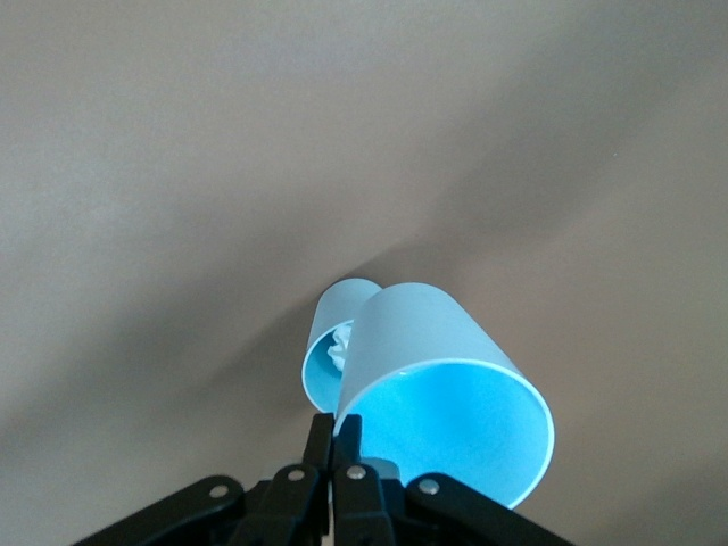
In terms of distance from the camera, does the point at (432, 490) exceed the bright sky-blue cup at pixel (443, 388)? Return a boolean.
False
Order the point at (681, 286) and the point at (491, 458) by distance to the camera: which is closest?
The point at (491, 458)
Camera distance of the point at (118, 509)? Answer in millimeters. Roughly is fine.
Approximately 393mm
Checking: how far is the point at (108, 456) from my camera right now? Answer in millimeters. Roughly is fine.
Approximately 368mm
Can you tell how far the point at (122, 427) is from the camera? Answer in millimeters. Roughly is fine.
Approximately 358mm
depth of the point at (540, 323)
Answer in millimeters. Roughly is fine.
Approximately 364mm
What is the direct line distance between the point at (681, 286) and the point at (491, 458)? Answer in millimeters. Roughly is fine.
Approximately 291mm
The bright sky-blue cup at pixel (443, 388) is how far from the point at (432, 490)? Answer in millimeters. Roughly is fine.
Approximately 122mm
